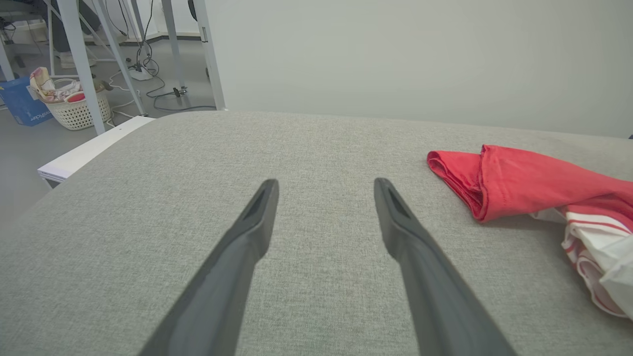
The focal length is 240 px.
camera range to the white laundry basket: 1022 millimeters.
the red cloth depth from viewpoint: 223 millimeters.
